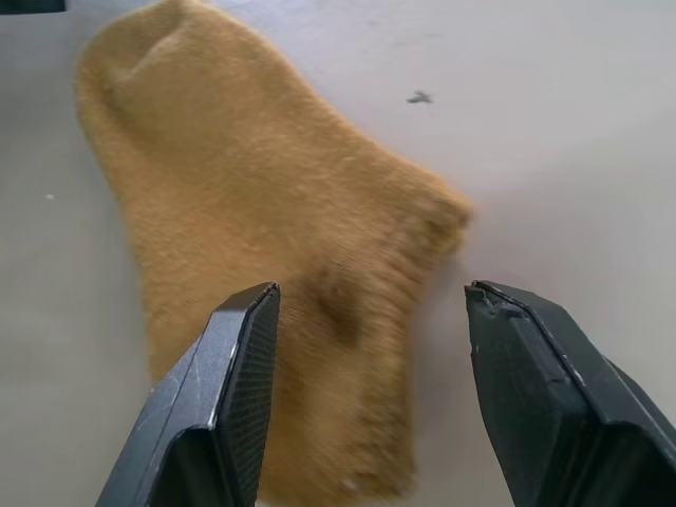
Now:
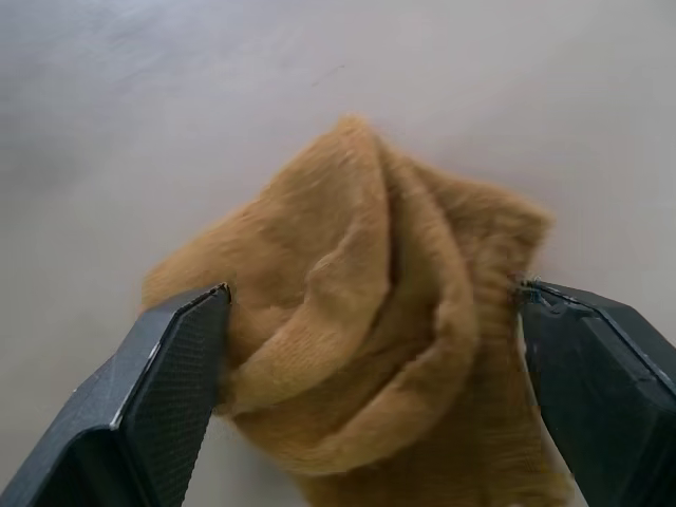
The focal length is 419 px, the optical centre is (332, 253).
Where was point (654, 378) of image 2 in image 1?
on the gripper
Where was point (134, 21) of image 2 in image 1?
out of view
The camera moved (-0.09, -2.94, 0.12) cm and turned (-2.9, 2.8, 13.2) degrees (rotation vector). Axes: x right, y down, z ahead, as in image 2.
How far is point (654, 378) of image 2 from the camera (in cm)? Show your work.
Same point in image 1: it moves with the camera, so can't triangulate
Depth by eye: about 6.0 cm
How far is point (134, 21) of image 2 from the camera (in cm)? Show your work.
Same point in image 1: out of view, so can't triangulate
Depth by eye: about 20.4 cm
